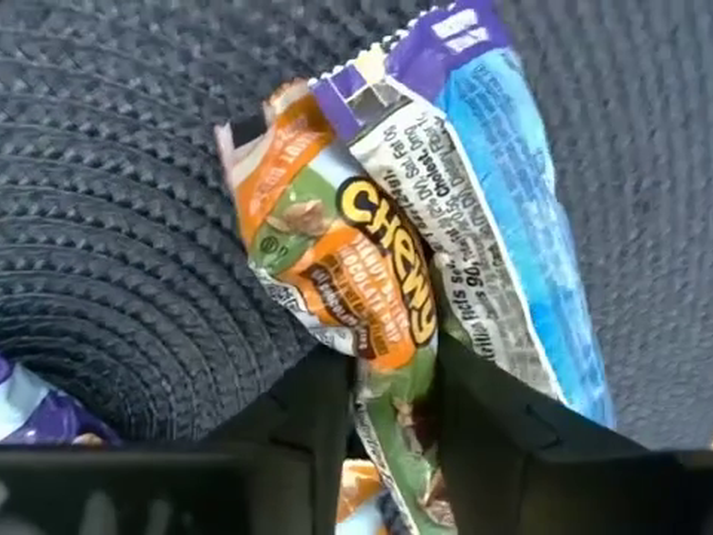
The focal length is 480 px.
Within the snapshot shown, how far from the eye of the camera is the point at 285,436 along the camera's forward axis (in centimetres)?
6.1

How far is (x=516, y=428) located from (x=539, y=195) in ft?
0.163

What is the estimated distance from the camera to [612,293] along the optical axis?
12.9 cm

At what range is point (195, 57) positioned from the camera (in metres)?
0.091

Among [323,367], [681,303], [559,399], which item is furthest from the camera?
[681,303]

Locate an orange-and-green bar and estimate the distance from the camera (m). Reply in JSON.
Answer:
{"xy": [346, 259], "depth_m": 0.086}

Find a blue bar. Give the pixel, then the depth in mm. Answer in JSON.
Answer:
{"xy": [522, 253], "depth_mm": 96}

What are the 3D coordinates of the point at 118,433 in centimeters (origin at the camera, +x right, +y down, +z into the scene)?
(-5.6, 3.9, 11.2)

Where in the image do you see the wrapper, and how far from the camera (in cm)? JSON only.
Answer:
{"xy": [388, 385], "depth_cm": 9.3}

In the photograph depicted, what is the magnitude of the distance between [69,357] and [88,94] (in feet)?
0.183

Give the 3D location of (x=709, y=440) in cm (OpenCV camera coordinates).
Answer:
(11.6, 5.7, 15.8)

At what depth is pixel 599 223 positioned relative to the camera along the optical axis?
0.120 meters

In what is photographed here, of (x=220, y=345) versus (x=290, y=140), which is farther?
(x=220, y=345)

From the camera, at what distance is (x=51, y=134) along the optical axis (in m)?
0.090

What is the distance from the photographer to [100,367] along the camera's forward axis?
0.106 metres

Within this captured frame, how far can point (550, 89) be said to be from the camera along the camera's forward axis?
0.350 feet

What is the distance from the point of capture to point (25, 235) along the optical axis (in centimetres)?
9.5

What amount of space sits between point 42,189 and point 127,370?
43 mm

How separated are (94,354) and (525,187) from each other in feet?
0.320

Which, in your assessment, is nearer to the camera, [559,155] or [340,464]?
[340,464]
